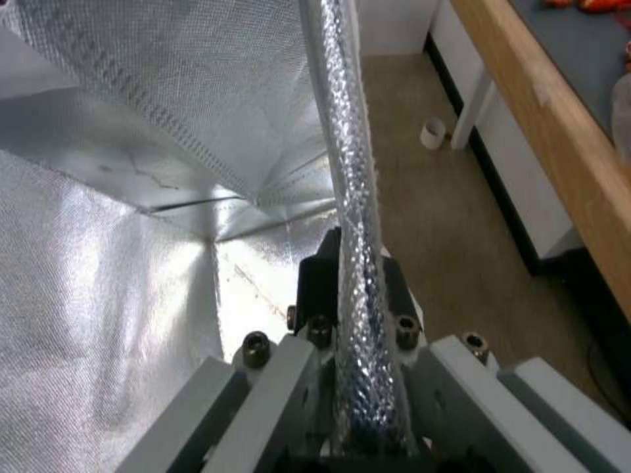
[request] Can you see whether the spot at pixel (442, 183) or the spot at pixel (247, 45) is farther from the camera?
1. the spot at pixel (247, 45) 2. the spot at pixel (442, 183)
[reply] 2
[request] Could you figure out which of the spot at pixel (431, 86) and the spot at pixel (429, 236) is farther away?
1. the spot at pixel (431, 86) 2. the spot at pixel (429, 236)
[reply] 1
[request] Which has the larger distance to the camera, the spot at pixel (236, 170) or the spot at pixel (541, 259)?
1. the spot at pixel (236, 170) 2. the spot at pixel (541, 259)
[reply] 2
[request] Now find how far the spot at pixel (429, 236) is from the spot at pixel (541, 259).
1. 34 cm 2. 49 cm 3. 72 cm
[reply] 1
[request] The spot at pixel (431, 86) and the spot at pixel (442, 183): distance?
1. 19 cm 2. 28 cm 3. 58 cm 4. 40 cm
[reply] 4
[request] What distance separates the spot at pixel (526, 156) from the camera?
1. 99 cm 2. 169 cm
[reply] 1
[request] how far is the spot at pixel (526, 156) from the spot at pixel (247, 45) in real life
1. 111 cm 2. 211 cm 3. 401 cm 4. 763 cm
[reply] 1
